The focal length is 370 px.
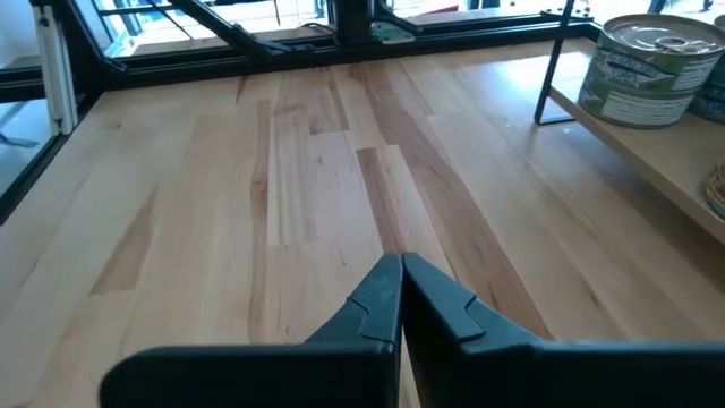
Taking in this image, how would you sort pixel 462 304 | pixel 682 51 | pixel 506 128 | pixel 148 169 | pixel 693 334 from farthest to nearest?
1. pixel 506 128
2. pixel 148 169
3. pixel 682 51
4. pixel 693 334
5. pixel 462 304

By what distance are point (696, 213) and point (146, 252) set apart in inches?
15.62

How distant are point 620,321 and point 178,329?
0.28 meters

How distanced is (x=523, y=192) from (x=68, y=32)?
548mm

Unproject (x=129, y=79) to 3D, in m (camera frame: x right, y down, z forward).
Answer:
(-0.324, -0.169, 0.492)

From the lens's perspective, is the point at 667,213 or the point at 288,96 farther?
the point at 288,96

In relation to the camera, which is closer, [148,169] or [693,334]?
[693,334]

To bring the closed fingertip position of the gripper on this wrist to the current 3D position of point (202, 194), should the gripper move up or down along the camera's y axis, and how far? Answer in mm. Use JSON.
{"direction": "up", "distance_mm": 28}

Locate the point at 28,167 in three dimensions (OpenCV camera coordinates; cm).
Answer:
(-34.7, -3.9, 37.1)

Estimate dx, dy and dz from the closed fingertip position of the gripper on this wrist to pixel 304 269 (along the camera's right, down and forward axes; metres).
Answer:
(-0.059, 0.028, 0.160)

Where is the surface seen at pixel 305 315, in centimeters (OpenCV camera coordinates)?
(-4.3, 7.2, 24.1)

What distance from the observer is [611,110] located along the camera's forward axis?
1.001ft

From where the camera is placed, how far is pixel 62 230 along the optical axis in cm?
30.4

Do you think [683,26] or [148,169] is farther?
[148,169]

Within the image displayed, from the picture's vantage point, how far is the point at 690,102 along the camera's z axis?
0.29 metres

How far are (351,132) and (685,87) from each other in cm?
28.8

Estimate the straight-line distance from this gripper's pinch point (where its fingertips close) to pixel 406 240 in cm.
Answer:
17.8

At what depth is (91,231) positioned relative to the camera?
0.30 metres

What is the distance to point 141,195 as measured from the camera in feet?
1.10

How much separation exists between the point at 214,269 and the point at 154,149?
0.645ft

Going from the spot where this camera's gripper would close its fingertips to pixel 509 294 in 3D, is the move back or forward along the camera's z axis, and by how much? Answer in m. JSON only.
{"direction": "forward", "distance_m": 0.140}

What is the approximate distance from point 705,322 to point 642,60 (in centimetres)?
18.7

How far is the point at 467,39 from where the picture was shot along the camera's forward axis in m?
0.55

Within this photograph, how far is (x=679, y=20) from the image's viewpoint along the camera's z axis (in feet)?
0.99

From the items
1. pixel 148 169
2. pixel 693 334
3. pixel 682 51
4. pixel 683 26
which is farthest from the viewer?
pixel 148 169

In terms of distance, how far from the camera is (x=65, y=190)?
34.3 cm

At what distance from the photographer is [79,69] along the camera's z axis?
461 mm
